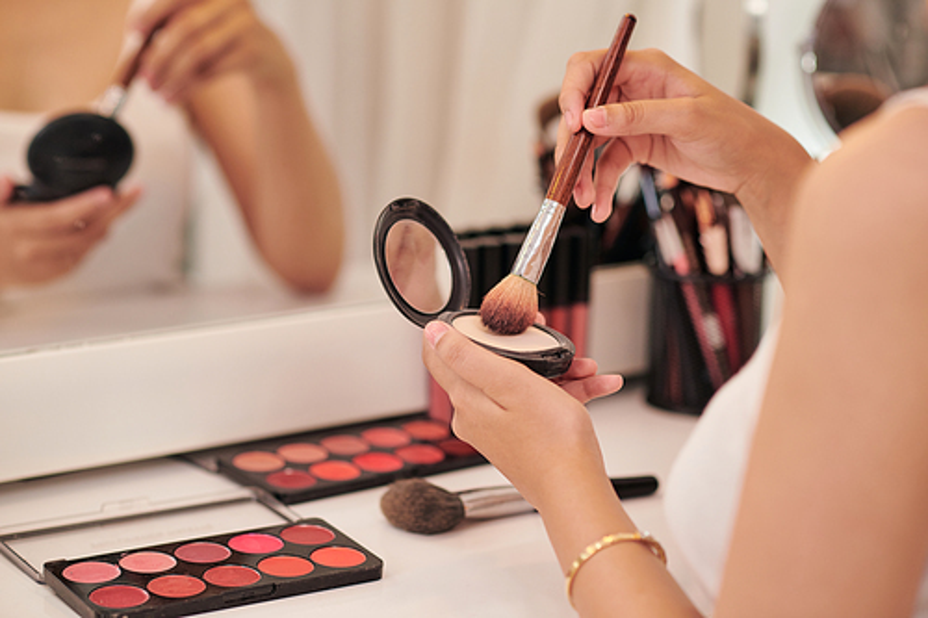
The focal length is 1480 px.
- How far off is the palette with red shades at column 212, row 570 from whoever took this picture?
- 740 millimetres
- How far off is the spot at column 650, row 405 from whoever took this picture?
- 1073 millimetres
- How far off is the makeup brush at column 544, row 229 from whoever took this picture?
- 732 millimetres
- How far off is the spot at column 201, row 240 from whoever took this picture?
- 972 millimetres
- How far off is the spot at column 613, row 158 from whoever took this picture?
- 834 millimetres
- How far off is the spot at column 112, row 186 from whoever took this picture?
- 931 millimetres
